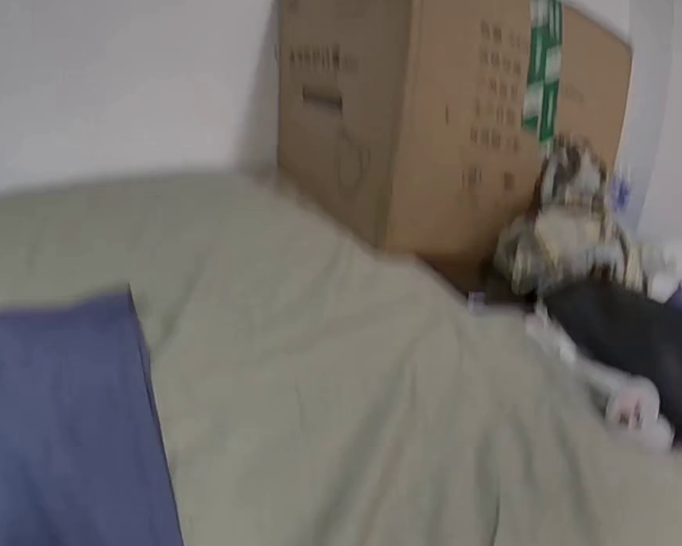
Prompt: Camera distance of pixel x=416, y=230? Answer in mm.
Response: Roughly 763 millimetres from the viewpoint.

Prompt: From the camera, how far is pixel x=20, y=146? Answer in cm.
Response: 90.1 centimetres from the camera.

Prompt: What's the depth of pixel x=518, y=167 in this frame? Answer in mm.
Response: 793 millimetres, roughly.

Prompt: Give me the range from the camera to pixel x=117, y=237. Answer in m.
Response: 0.655 metres.

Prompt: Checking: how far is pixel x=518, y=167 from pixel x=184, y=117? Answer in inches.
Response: That's roughly 30.9 inches.

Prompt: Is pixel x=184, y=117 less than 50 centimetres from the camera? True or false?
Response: false

